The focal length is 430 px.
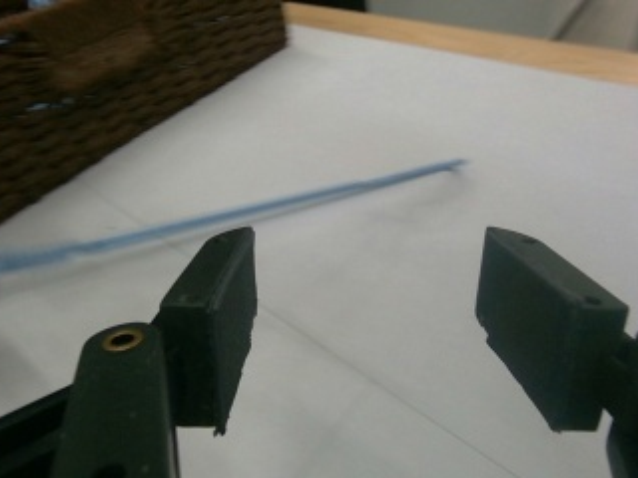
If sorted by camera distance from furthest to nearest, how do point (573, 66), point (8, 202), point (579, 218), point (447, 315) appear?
point (573, 66) > point (8, 202) > point (579, 218) > point (447, 315)

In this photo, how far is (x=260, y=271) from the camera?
0.817 feet

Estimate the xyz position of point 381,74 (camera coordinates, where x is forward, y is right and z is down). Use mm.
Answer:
(386, 56, -147)

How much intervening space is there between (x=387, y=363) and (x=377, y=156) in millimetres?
158

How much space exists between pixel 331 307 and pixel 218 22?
0.297 meters

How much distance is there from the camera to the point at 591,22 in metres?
1.716

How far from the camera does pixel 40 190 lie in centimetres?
32.8

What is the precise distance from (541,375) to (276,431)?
13.5 cm

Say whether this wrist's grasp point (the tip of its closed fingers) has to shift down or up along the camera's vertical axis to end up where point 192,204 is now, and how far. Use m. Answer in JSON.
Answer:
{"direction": "up", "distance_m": 0.030}

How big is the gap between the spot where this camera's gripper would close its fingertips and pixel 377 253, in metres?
0.134

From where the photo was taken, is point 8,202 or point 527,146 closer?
point 527,146

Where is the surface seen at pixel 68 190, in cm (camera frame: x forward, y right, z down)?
(33.3, -19.1, -3.7)

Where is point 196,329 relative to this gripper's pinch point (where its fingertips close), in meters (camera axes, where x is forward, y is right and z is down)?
(-0.039, -0.032, 0.009)

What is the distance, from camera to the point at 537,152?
28.2 centimetres

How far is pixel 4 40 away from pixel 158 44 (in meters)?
0.108

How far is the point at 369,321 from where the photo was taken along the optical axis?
216 mm

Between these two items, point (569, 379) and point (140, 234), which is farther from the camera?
point (140, 234)

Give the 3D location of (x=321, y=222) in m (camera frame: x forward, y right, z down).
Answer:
(0.269, 0.002, -0.011)

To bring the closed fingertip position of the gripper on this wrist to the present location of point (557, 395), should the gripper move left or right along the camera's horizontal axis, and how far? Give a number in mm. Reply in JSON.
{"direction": "right", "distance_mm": 31}

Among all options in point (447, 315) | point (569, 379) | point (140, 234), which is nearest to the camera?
point (569, 379)

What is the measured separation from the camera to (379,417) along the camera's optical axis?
0.183m

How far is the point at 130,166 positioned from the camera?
34.3 centimetres

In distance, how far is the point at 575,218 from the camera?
24.0 cm

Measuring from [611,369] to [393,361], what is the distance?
0.441ft

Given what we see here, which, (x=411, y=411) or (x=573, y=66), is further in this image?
(x=573, y=66)

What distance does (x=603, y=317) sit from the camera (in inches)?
2.72

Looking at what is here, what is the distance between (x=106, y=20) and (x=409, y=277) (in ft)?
0.936
